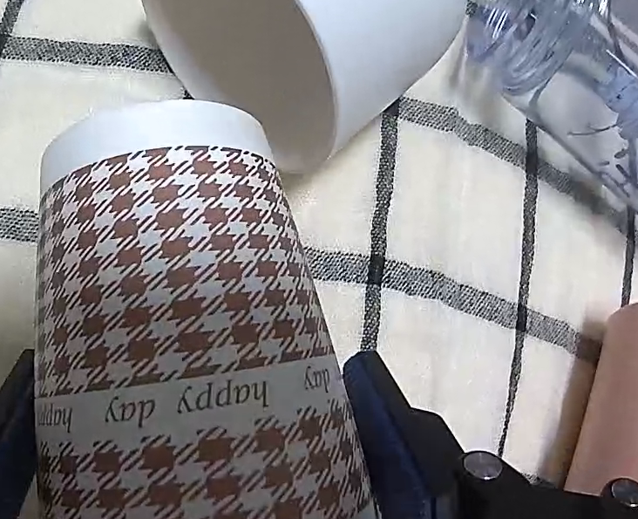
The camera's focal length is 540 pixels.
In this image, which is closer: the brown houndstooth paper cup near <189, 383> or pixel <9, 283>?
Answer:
The brown houndstooth paper cup near <189, 383>.
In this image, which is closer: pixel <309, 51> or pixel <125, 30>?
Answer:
Pixel <309, 51>.
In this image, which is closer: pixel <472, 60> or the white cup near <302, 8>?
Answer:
The white cup near <302, 8>.
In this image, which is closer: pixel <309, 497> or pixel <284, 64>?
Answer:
Pixel <309, 497>.
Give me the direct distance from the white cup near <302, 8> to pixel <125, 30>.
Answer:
7.9 cm.
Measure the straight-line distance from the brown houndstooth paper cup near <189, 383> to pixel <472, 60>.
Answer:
15.5 cm.
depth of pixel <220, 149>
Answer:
9.4 cm.
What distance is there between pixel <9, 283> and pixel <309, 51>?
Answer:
9.4 cm.
